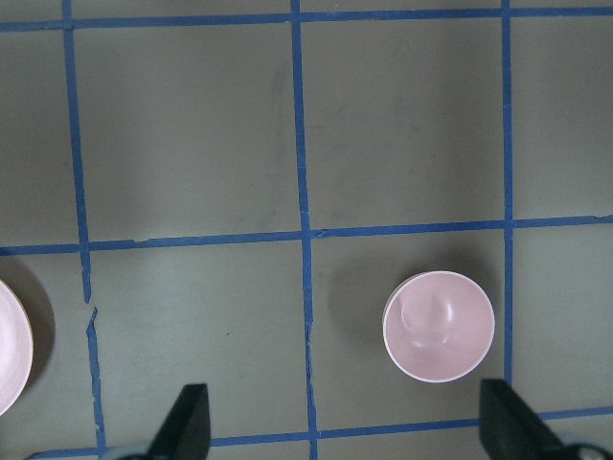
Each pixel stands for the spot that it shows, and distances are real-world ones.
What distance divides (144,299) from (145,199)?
0.11 m

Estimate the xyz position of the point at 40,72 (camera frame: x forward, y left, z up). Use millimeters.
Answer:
(468, 283, 169)

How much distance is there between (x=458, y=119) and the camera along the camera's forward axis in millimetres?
500

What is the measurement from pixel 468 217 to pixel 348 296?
0.545 feet

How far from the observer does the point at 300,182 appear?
1.626 ft

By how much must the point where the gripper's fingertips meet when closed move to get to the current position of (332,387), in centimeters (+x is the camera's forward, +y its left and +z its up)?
(35.9, -1.7, -12.4)

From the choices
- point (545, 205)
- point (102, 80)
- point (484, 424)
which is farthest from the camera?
point (545, 205)

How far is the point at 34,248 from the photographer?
484 mm

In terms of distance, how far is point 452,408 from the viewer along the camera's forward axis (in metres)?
0.53

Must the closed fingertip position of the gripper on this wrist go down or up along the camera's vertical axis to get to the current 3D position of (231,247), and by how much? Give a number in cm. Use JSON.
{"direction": "up", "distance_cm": 4.0}

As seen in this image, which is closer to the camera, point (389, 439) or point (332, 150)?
point (332, 150)

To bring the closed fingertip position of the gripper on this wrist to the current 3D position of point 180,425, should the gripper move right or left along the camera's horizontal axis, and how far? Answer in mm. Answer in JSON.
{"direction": "left", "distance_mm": 46}

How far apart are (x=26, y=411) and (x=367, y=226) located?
438mm

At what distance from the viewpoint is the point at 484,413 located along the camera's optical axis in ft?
0.47

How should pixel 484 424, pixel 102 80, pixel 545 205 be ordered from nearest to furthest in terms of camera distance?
pixel 484 424 → pixel 102 80 → pixel 545 205

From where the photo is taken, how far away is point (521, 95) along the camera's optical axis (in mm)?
502

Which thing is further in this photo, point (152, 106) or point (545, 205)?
point (545, 205)

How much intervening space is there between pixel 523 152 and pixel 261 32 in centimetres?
32.3

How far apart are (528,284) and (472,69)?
10.08 inches

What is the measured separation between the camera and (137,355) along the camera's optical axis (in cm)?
50.0

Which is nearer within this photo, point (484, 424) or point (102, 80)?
point (484, 424)

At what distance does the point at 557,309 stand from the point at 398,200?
0.23 m

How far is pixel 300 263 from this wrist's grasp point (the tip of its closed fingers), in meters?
0.34

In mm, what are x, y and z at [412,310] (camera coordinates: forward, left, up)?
(514, -121, -91)

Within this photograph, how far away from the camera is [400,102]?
494 mm

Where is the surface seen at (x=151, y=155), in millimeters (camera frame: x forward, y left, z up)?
(483, 169, 82)

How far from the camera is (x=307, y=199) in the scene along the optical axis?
498 millimetres
